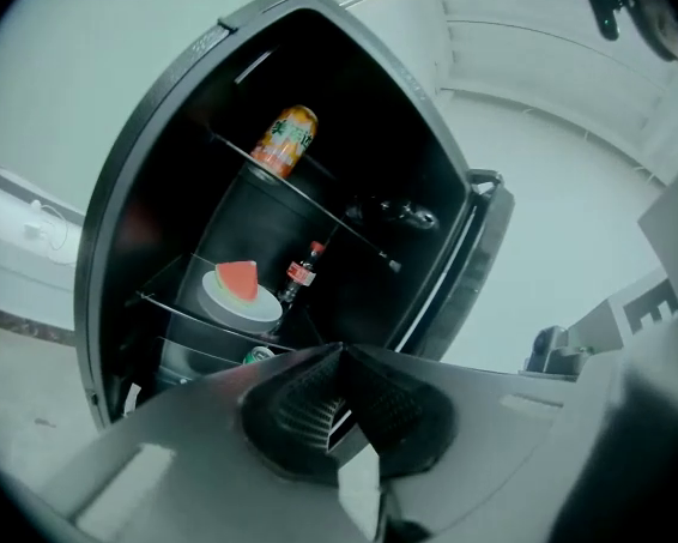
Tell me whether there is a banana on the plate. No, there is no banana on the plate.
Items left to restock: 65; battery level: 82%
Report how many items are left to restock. There are 65 items left to restock.
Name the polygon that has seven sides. A heptagon
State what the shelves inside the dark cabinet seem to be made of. The shelves seem to be made of clear glass or plastic.
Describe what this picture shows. A gripper faces an open black fridge-like cabinet holding an orange can, a red-capped bottle of dark drink and a plate with a watermelon slice.
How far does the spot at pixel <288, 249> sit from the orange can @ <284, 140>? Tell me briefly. About 273 millimetres, straight-line.
